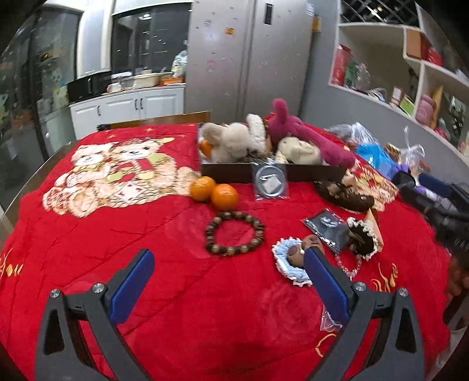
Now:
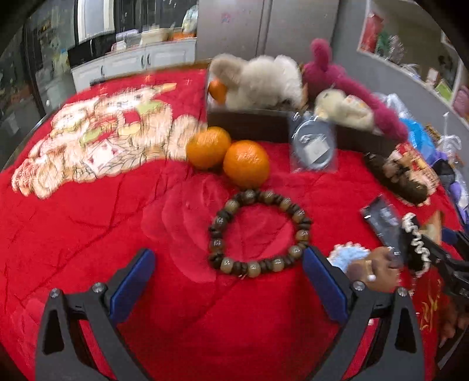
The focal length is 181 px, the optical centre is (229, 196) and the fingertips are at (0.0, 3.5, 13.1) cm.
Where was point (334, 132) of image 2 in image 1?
[285, 171]
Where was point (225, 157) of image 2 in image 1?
[212, 194]
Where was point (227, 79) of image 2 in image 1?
[212, 140]
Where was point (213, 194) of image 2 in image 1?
[206, 215]
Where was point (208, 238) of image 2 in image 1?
[205, 236]
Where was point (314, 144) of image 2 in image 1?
[271, 181]
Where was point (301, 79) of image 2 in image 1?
[265, 133]
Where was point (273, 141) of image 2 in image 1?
[244, 182]
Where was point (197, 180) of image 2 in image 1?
[196, 208]
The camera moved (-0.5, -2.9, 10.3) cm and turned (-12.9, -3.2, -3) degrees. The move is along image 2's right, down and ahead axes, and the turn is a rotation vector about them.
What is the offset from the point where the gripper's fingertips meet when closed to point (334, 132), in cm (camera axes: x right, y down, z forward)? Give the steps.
In image 1: (285, 171)
Lens distortion: too large to triangulate
Depth ~ 17.2 cm
Right of the camera ~ 12.0 cm
Down from the camera ~ -7.4 cm
Offset = (right, down, depth) - fingertips = (12.0, -7.4, 17.2) - (0.0, 3.5, 13.1) = (12.0, -10.9, 4.1) cm
If I closed now, would that point be between the fingertips? no
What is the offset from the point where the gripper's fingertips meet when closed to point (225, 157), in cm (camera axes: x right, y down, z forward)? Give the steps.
In image 1: (212, 194)
Lens distortion: small
Without the rotation = (212, 194) rotated by (12.9, 3.2, 3) degrees = (223, 152)
Shift in y = 152 - 157 = -5 px, too small to triangulate
Depth ~ 14.1 cm
Right of the camera = (x - centre x) * depth / focal length = (225 - 229) * 14.1 / 181 = -0.3 cm
Down from the camera = (y - centre y) * depth / focal length = (157 - 196) * 14.1 / 181 = -3.0 cm
Offset = (right, down, depth) - fingertips = (-0.3, -3.0, 14.1) - (0.0, 3.5, 13.1) = (-0.3, -6.5, 1.0) cm
If I closed now, would that point be between the fingertips? no
